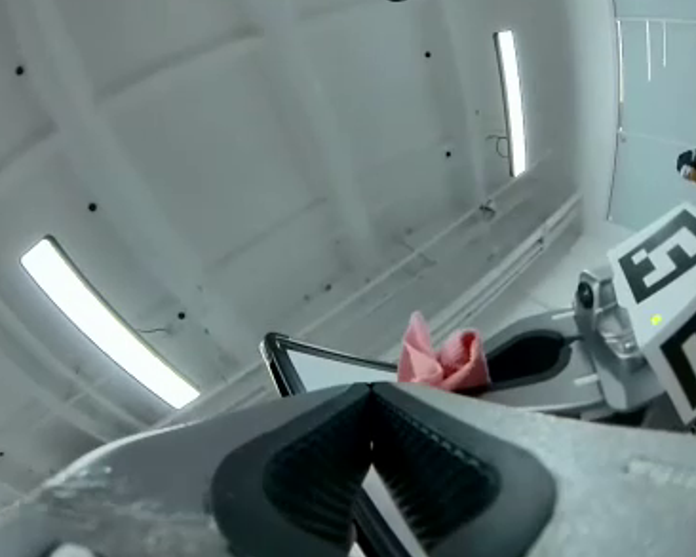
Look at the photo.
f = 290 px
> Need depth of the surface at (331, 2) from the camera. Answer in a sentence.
The depth is 154 cm.
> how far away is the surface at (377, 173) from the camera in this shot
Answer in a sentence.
The camera is 243 cm from the surface at (377, 173).
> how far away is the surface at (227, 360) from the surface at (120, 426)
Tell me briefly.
Looks like 112 cm.
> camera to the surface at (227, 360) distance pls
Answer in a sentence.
The surface at (227, 360) sits about 247 cm away.
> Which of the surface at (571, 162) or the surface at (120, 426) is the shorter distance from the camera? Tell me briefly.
Closer: the surface at (120, 426)
